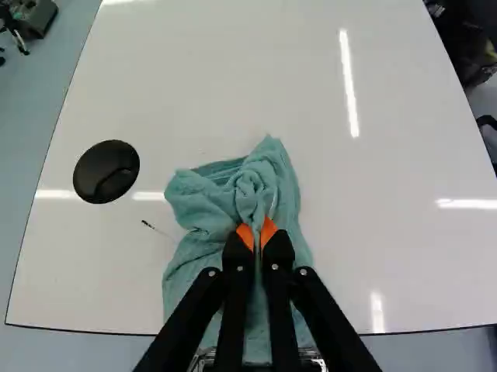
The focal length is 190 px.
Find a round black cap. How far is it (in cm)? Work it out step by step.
Position in the image: (106, 171)
Edge pixels: (76, 193), (135, 150)
Span in pixels = sqrt((135 - 76)^2 + (193 - 150)^2) = 73 px
Actual span ≈ 9.1 cm
Depth = focal length * actual span / span in pixels = 190 * 9.1 / 73 = 23.7 cm
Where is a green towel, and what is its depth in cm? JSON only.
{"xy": [272, 182], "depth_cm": 17.7}
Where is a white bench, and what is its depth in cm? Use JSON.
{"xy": [195, 77], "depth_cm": 27.4}
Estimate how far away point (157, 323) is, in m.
0.193
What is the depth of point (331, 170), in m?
0.231
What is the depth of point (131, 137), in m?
0.252
